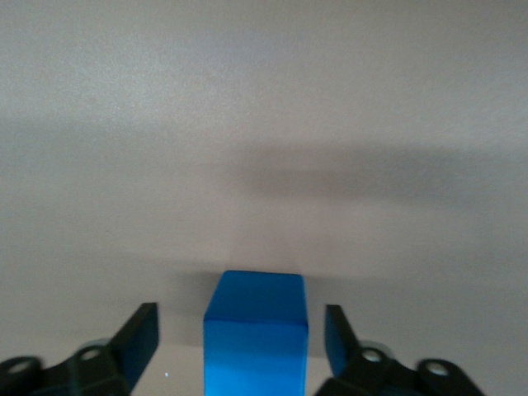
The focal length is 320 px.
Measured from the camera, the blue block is fifteen centimetres away.
